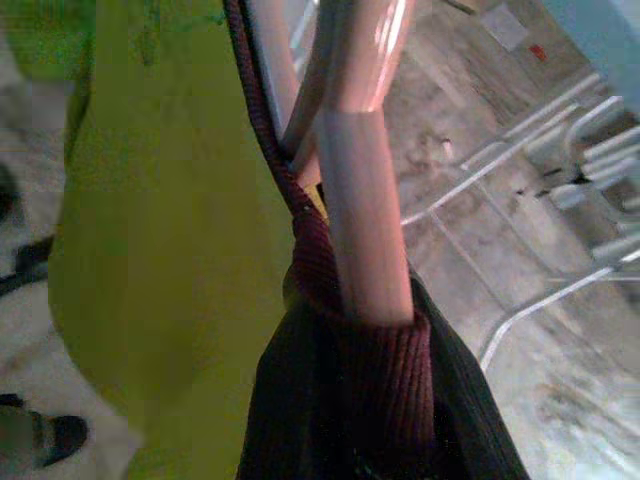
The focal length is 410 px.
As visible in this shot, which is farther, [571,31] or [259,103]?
[571,31]

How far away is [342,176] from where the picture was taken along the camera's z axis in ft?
0.184

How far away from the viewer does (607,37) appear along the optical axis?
15.04 inches

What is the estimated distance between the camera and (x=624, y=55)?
38.0 cm

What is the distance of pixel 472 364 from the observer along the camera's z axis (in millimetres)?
66

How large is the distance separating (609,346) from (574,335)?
0.140 m

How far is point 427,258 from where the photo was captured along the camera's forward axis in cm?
109.3

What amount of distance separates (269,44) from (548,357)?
126.6 cm

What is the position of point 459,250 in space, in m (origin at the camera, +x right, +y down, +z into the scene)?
(0.345, 0.039, 0.993)

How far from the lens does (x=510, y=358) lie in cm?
106.3

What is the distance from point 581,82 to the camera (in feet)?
2.381

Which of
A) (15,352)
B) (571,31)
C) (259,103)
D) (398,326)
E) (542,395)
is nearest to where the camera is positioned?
(398,326)

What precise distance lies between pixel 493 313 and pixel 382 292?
116.5 cm

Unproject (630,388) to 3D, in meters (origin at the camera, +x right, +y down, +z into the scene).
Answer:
(0.916, 0.455, 1.178)

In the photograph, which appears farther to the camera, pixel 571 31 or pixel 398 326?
pixel 571 31

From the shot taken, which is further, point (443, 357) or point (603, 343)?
point (603, 343)

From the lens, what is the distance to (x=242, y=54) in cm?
9.5

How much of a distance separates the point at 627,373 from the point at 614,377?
62 mm

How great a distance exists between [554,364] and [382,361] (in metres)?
1.280

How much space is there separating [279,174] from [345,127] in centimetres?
2.9

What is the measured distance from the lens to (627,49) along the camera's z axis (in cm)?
37.7

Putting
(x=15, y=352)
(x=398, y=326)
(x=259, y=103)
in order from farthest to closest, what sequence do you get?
(x=15, y=352), (x=259, y=103), (x=398, y=326)

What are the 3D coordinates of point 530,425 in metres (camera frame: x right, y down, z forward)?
(0.533, 0.484, 1.010)
